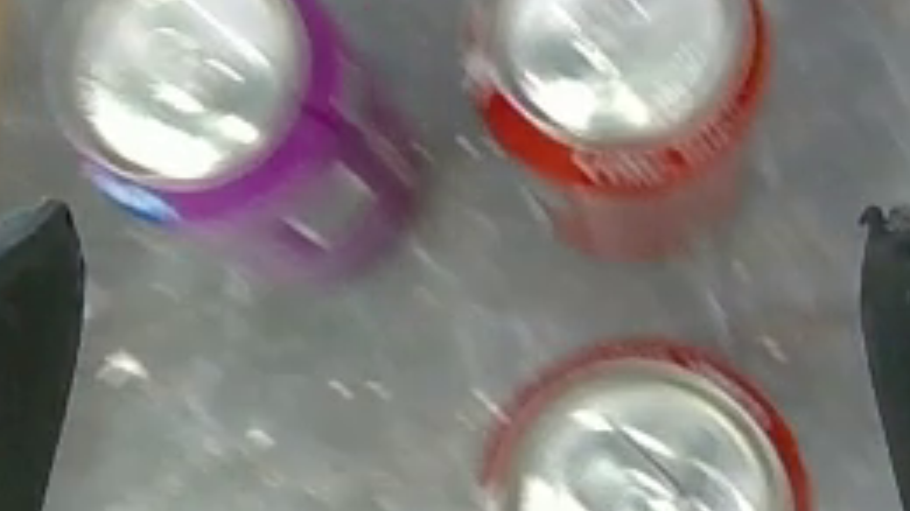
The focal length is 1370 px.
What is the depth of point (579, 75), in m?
0.28
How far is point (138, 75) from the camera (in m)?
0.29
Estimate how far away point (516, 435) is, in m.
0.26
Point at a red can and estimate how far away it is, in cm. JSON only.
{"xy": [617, 33], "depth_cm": 28.1}
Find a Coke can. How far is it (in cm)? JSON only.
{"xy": [642, 470], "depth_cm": 25.4}
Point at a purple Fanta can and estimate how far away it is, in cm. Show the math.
Position in the image: (215, 96)
Opposite edges: (112, 200), (345, 38)
Size in the image = √((345 − 112)² + (200 − 38)²) = 284 px
Physical size ≈ 6.1 cm
Distance from the camera = focal length × physical size ÷ size in the image = 1370 × 6.1 ÷ 284 = 29.4 cm
